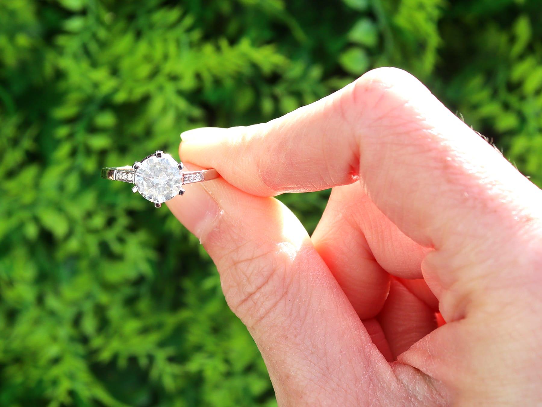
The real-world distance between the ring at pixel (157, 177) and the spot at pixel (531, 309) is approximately 6.3 cm.
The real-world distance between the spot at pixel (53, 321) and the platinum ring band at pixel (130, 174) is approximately 5.8 cm.
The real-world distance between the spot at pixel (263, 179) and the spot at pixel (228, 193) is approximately 0.8 cm.
